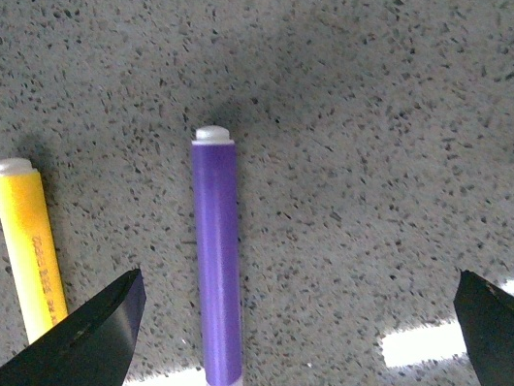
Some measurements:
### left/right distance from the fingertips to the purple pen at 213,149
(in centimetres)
2.4 centimetres to the left

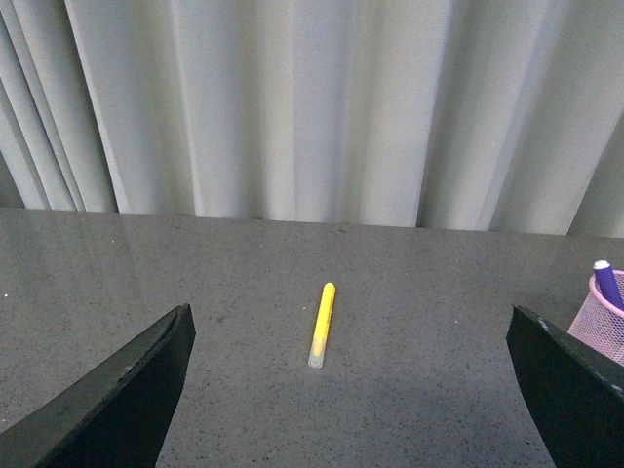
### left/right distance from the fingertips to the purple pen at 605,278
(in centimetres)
29.8 centimetres to the right

